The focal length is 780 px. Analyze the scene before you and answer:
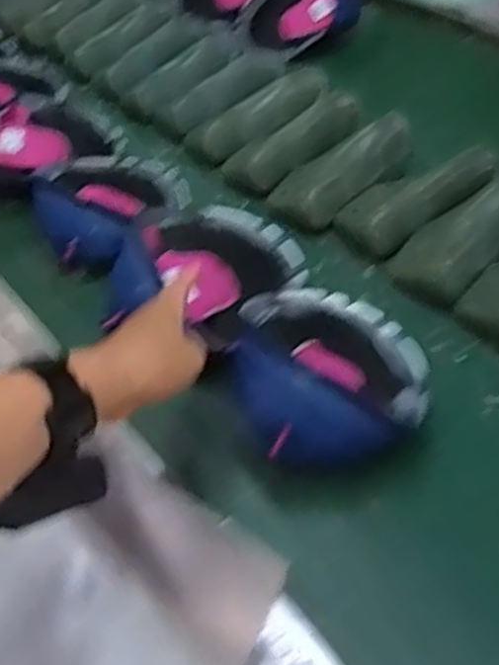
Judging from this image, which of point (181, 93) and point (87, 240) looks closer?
point (87, 240)

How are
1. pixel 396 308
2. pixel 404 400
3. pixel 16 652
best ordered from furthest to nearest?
pixel 396 308 > pixel 404 400 > pixel 16 652

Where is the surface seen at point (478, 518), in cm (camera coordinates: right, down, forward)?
(17.5, 14.1, 60.3)

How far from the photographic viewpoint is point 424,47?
1.147 metres

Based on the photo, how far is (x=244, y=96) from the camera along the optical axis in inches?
40.00

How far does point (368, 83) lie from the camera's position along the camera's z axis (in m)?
1.089

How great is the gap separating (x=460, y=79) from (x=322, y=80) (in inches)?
9.63

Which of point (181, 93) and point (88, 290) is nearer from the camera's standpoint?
point (88, 290)

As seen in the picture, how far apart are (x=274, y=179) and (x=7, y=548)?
0.514 meters

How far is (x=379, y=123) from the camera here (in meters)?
0.873

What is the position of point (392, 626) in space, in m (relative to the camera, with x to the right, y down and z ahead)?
(0.106, 0.218, 0.589)

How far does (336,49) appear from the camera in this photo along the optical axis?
1.147 meters

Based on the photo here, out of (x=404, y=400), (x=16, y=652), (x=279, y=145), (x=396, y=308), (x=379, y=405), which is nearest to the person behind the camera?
(x=16, y=652)

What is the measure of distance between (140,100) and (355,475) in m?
0.640

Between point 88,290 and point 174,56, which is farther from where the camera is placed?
point 174,56

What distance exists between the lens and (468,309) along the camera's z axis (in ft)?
2.404

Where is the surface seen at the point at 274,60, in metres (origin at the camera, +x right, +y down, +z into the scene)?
(0.033, -0.364, 1.021)

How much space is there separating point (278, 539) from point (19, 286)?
0.424 metres

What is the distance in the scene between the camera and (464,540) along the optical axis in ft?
1.962

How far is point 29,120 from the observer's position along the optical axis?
38.72 inches

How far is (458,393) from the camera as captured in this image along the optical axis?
2.217ft

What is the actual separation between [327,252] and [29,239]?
34.7cm

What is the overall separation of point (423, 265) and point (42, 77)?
2.238 feet
